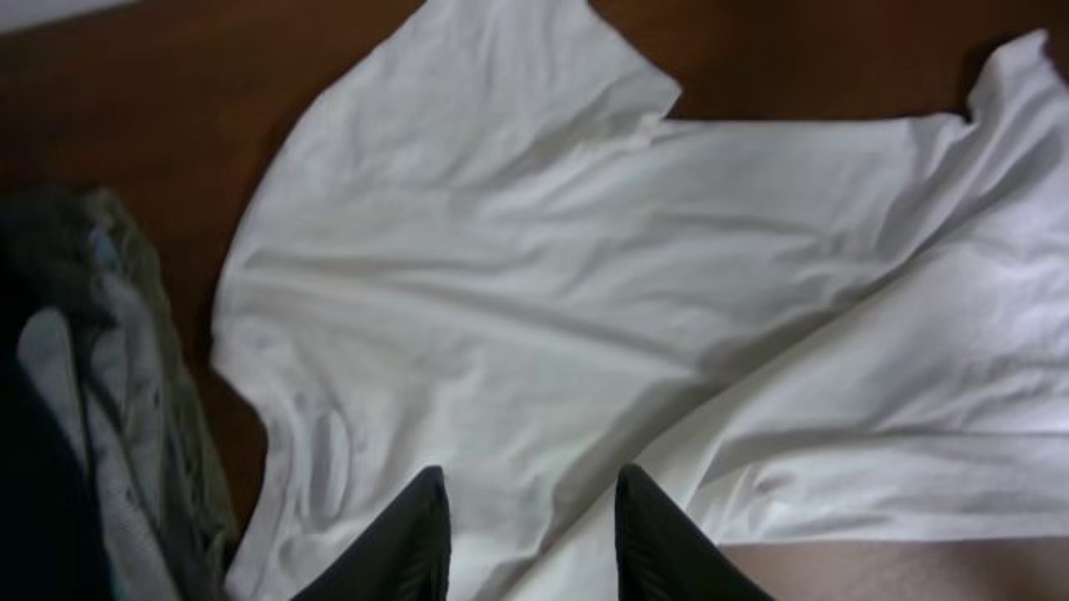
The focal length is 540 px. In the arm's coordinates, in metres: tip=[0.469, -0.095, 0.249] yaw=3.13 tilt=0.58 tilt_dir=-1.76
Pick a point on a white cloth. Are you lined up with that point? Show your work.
White cloth: pixel (558, 284)
Going straight down, the gripper lands at: (486, 399)
Offset right in the picture ≈ 0.046 m
Offset up in the picture ≈ 0.076 m
Picture right, in the arm's axes = (cos(yaw), sin(yaw)) = (cos(3.13), sin(3.13)) = (-1.000, 0.012)
Picture up, in the arm's axes = (-sin(yaw), cos(yaw)) = (-0.012, -1.000)
Move = offset right × picture right + offset up × picture up = 0.046 × (-1.000, 0.012) + 0.076 × (-0.012, -1.000) = (-0.047, -0.075) m
Target = tip + move = (0.469, -0.095) + (-0.047, -0.075) = (0.422, -0.170) m
Length of the move = √((-0.047)² + (-0.075)²) = 0.089 m
Lined up (within 0.02 m)? 0.089 ≥ 0.02, so no
